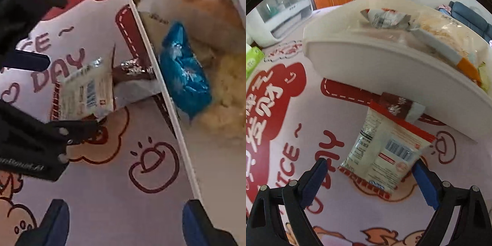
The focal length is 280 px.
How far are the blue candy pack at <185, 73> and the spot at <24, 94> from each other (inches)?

7.3 inches

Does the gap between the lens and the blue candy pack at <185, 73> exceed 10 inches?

no

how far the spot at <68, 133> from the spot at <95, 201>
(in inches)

2.7 inches

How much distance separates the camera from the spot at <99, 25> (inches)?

12.4 inches

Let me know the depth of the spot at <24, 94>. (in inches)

11.8 inches

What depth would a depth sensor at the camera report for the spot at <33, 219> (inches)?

9.4 inches

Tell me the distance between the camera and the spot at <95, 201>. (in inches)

9.1 inches

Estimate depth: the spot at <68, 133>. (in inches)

7.8 inches

